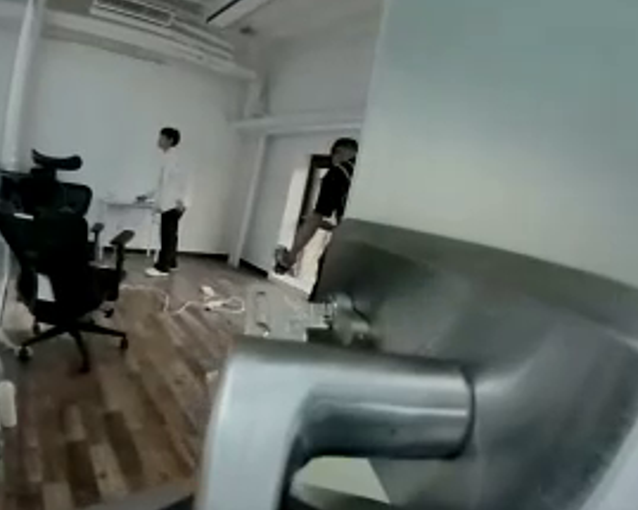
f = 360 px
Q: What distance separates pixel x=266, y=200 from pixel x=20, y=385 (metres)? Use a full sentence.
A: A straight line from pixel x=266, y=200 to pixel x=20, y=385 would be 4.03m long.
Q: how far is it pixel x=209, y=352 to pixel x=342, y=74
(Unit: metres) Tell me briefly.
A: From pixel x=209, y=352 to pixel x=342, y=74 it is 3.35m.
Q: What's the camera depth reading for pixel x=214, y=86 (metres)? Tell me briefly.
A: The depth at pixel x=214, y=86 is 4.75m.
